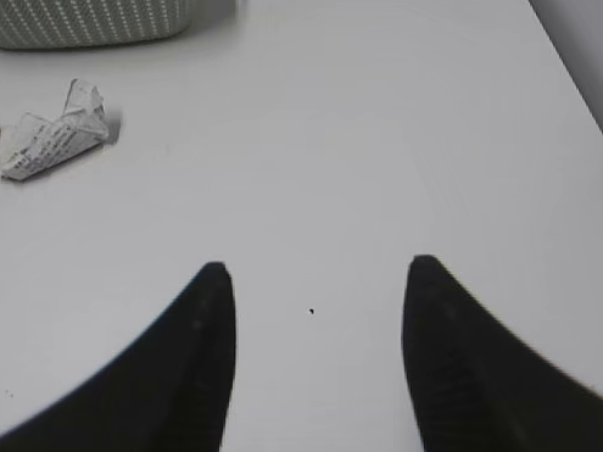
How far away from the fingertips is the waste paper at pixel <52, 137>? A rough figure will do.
350 mm

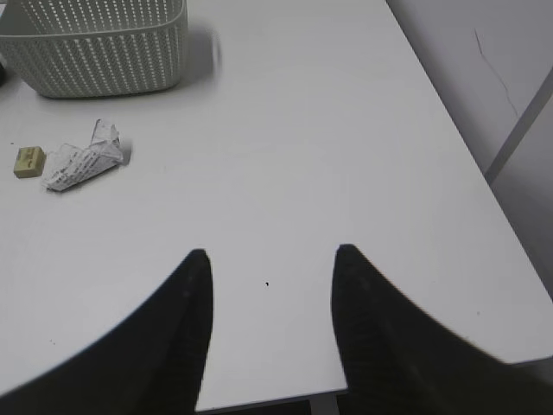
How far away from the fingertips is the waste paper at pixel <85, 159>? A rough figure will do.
350 mm

